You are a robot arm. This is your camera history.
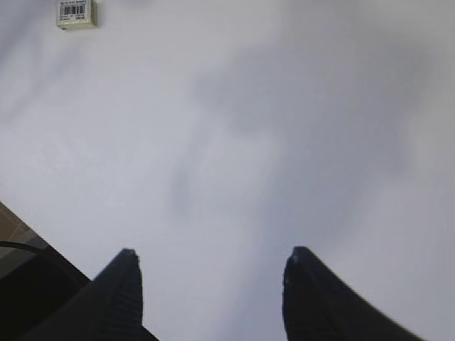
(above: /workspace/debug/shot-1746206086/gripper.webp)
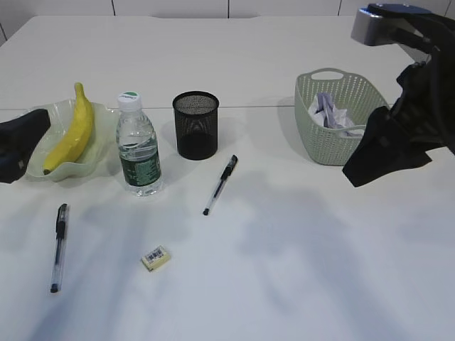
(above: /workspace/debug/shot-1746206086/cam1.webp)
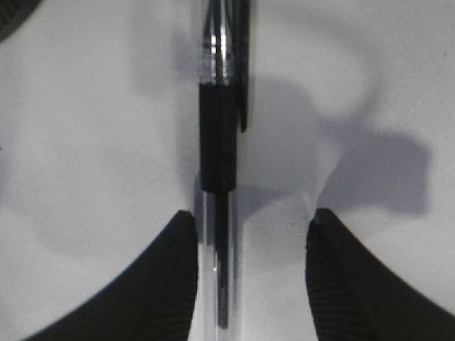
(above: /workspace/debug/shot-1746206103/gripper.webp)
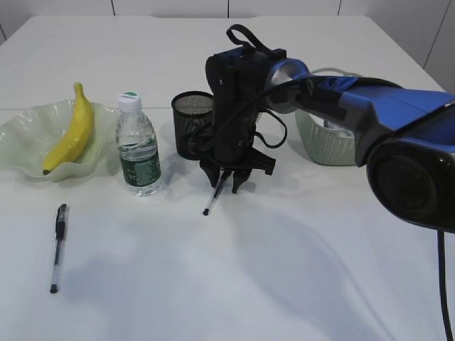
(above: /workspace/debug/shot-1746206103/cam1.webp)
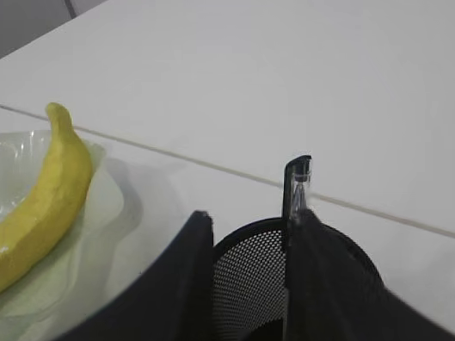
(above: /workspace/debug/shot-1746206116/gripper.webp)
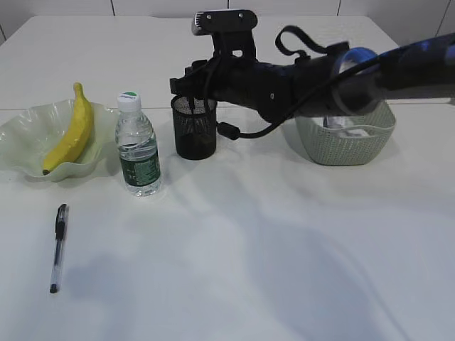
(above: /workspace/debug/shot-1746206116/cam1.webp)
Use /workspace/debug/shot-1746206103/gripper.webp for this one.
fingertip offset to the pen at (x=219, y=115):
8 mm to the left, 31 mm up, 4 mm forward.
